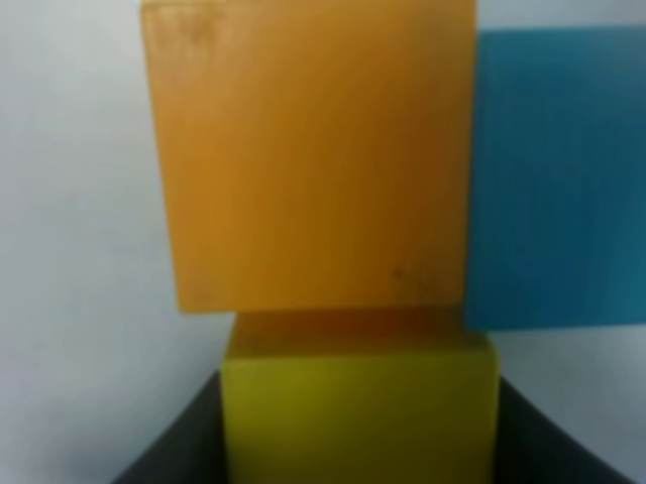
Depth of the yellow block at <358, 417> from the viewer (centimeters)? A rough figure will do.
about 11 centimeters

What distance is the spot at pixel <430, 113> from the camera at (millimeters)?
about 91 millimeters

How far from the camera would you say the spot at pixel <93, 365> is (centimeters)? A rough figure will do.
about 14 centimeters

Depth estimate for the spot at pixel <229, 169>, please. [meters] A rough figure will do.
about 0.09 meters

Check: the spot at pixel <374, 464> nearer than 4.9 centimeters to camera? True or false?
false

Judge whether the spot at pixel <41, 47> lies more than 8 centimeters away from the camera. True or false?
true

